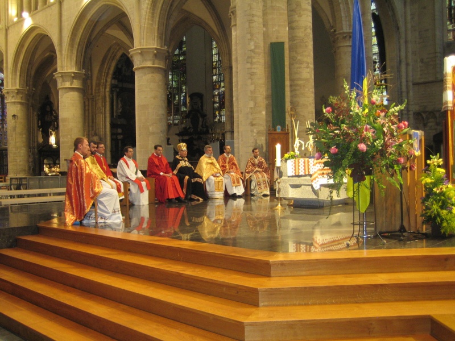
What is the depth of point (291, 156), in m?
9.59
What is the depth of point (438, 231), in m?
4.77
